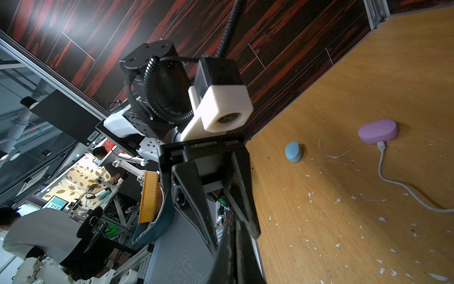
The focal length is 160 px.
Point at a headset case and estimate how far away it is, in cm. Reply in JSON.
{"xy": [293, 152], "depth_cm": 44.6}
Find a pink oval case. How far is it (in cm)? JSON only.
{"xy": [377, 131], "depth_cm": 31.7}
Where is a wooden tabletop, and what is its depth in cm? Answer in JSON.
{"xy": [368, 74], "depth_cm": 45.4}
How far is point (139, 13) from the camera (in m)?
0.523
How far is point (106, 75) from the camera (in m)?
0.597
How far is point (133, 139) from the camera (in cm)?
42.1
